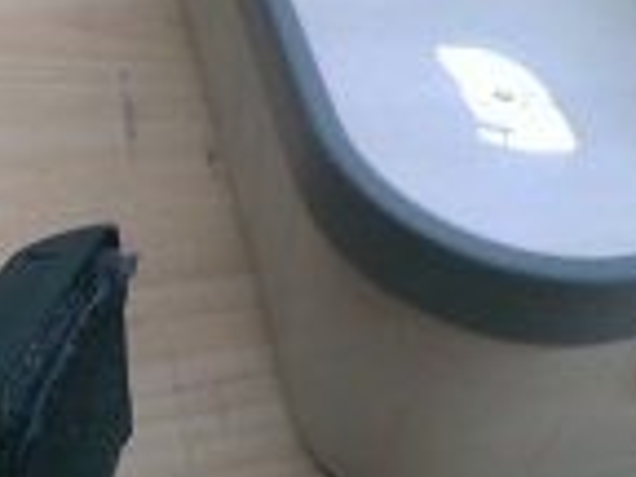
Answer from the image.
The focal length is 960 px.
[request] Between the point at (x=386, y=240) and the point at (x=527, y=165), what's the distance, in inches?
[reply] approximately 6.2 in
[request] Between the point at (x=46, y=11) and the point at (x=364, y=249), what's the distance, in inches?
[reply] approximately 7.9 in
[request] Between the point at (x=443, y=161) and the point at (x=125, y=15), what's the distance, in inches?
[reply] approximately 4.4 in
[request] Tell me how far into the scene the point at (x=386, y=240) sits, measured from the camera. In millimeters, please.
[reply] approximately 135 mm
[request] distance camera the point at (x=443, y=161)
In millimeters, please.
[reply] approximately 278 mm
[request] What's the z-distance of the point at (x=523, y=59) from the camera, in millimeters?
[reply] approximately 317 mm
